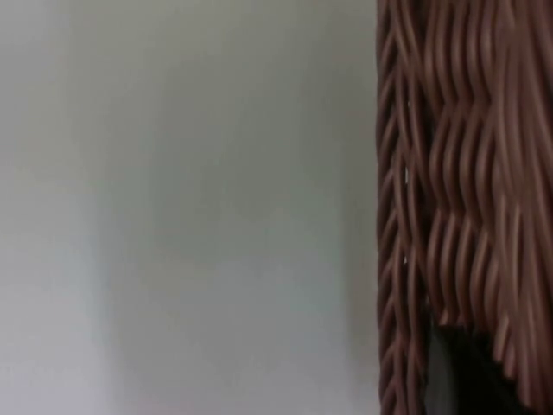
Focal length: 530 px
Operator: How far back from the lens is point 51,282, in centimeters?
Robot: Approx. 18.2 cm
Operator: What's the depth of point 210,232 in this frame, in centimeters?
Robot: Approx. 20.8 cm
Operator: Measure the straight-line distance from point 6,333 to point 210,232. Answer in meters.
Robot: Approx. 0.078 m
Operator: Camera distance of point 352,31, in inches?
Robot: Approx. 9.1 in
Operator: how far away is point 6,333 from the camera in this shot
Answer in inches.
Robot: Approx. 7.0 in
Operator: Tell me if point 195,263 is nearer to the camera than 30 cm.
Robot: Yes
